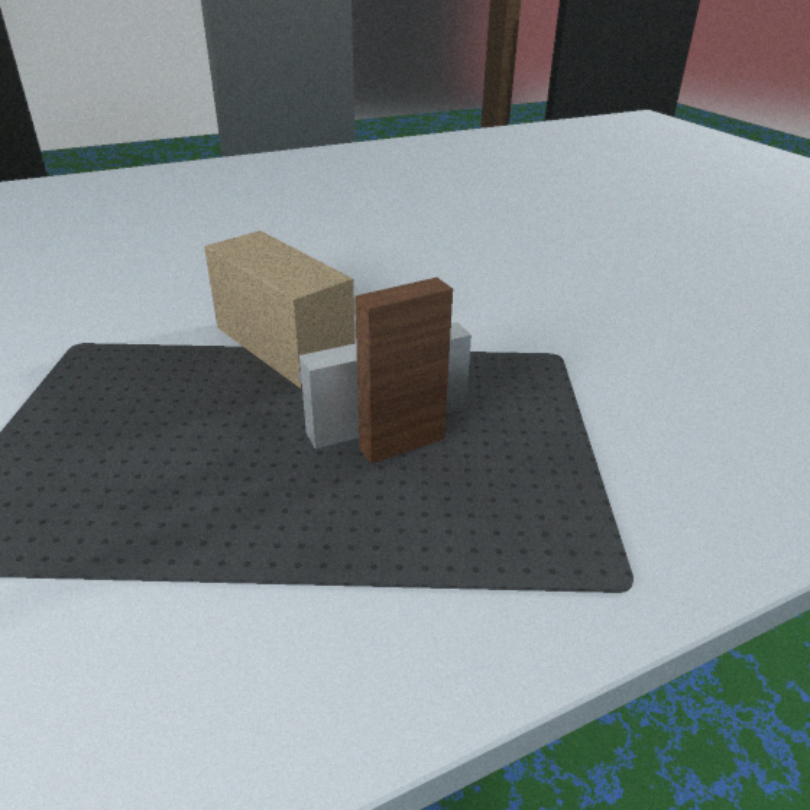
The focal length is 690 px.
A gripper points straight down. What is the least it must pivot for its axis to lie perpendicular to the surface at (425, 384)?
90 deg
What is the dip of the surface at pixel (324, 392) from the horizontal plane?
90 deg
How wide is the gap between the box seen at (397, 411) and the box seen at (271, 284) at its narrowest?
8.9cm
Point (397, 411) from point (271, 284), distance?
14.8cm
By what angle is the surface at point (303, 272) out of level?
0 deg
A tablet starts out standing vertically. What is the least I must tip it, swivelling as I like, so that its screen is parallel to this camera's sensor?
35 deg
